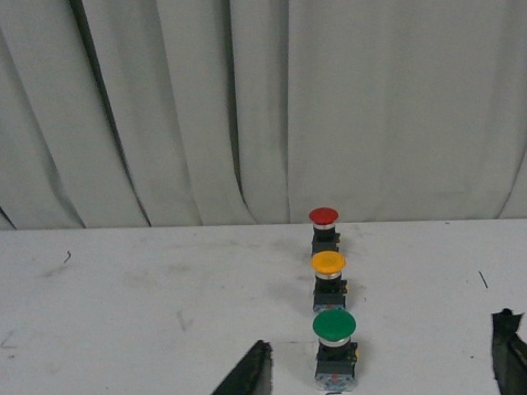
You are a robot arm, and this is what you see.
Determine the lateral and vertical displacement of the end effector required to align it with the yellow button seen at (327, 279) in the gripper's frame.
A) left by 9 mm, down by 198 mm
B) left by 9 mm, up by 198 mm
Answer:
A)
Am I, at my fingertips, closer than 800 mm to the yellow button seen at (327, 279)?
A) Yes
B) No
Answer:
A)
